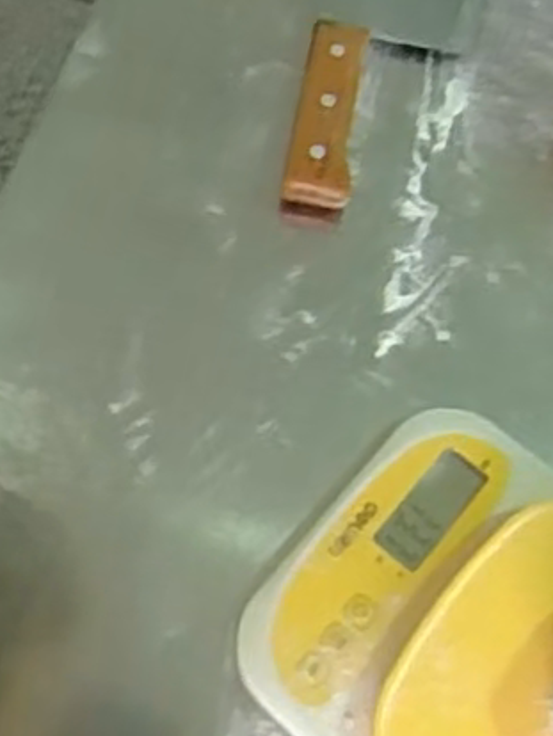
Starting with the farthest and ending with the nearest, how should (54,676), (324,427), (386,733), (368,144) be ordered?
(54,676) → (368,144) → (324,427) → (386,733)

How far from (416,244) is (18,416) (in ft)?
0.661

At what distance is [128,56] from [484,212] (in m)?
0.194

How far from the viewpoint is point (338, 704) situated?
0.446 m

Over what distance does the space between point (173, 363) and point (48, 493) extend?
7.9 centimetres

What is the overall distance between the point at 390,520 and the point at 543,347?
0.113 metres

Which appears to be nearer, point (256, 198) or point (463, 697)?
point (463, 697)

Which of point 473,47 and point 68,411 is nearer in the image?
point 68,411

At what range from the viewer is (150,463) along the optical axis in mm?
490

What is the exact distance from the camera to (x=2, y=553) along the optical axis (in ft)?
1.560

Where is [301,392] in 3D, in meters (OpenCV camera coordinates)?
(0.011, 0.010, 0.505)

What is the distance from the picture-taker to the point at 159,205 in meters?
0.534

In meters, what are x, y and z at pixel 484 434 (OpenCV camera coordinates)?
(0.087, 0.027, 0.490)

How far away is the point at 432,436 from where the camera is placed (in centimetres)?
49.1

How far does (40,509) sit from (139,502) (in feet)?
0.141

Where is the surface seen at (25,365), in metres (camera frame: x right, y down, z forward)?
(-0.114, -0.001, 0.509)

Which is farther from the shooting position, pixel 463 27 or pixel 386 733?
pixel 463 27

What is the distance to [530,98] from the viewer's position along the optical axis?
561 millimetres

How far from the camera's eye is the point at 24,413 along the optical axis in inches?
19.66

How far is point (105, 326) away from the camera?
51.9 centimetres

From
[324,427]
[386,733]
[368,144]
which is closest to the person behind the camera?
[386,733]

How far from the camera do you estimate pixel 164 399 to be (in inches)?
19.63

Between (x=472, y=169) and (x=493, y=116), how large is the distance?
31 mm
